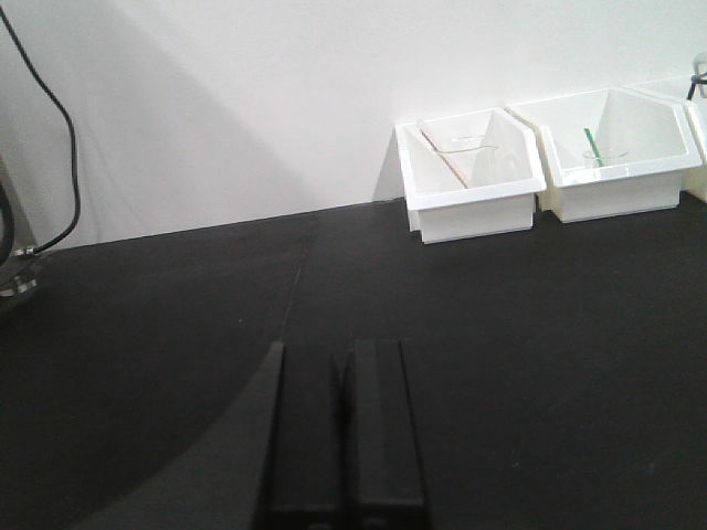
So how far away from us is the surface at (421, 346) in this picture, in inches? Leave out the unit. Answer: 18.1
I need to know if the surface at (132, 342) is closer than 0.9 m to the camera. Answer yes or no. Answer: yes
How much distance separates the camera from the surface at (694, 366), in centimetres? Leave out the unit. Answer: 37.9
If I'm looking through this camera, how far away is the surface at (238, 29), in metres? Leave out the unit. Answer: 0.779
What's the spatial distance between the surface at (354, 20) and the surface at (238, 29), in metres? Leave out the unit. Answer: 0.165
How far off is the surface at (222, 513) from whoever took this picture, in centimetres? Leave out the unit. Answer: 6.5
